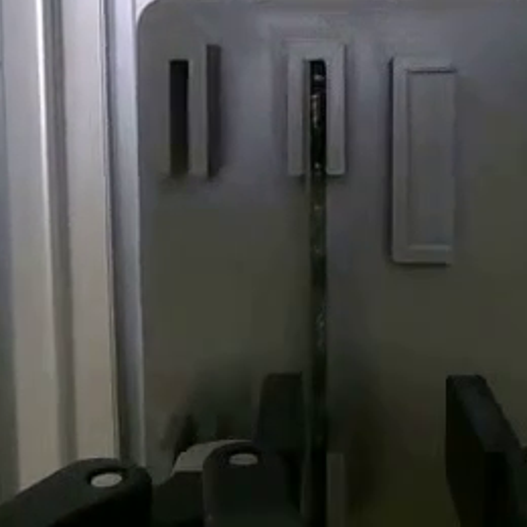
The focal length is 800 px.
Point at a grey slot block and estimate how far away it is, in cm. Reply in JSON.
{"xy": [422, 82], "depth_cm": 22.2}
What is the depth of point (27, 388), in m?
0.24
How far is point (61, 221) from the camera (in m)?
0.24
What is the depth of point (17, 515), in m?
0.09
